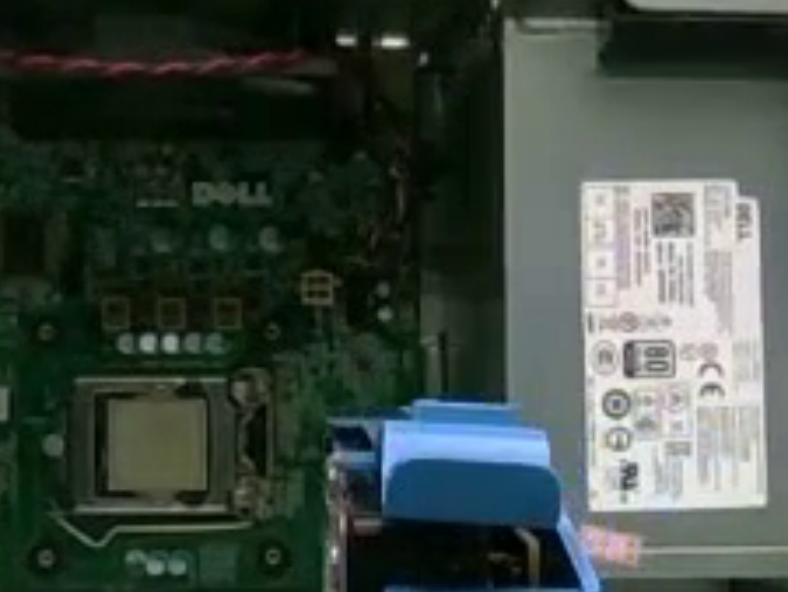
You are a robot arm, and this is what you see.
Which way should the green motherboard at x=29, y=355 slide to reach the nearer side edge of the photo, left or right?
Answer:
left
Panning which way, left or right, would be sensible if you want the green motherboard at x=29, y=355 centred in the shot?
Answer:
left
